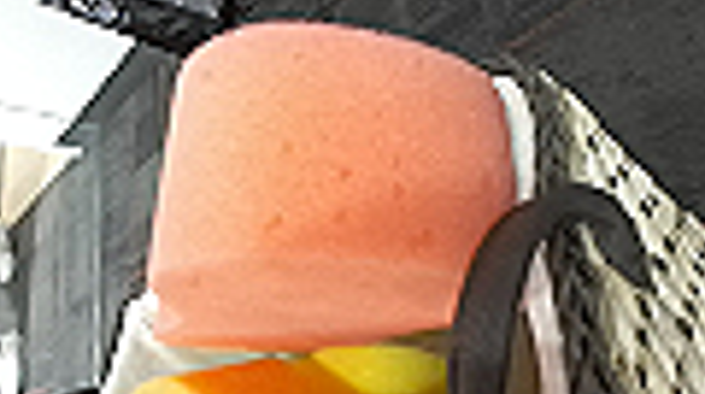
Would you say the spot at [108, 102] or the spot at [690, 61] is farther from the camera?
The spot at [108, 102]
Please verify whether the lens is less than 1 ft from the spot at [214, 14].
Nope
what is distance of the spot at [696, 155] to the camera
2 ft
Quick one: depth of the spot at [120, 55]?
5 ft
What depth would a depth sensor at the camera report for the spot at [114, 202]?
6 ft
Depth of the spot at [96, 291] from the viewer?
6 ft
